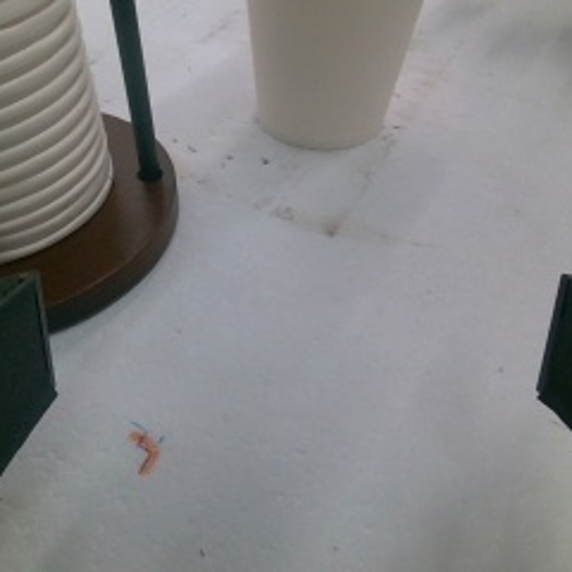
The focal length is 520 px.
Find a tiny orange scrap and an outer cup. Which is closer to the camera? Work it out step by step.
Tiny orange scrap: at (141, 437), depth ~ 12.4 cm
Outer cup: at (330, 44), depth ~ 17.1 cm
Depths: 12.4 < 17.1
Answer: tiny orange scrap
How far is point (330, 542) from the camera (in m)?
0.11
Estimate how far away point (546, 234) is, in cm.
17.3
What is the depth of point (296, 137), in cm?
20.2
